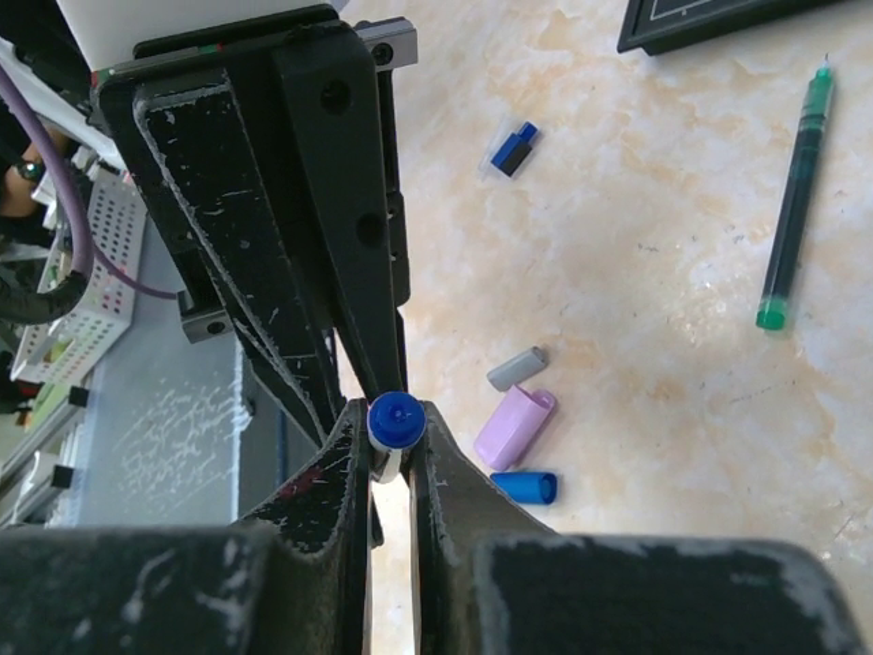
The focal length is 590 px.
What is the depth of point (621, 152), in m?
0.318
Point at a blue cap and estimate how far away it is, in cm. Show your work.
Location: (394, 410)
Edges: (367, 420), (426, 420)
Size in the image = 426 − 367 = 59 px
True size ≈ 1.2 cm
Depth = focal length × true size ÷ size in the image = 590 × 1.2 ÷ 59 = 12.0 cm
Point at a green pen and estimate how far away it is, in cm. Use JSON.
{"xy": [816, 103], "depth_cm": 24.4}
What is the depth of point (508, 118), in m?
0.394
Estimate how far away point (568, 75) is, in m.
0.366
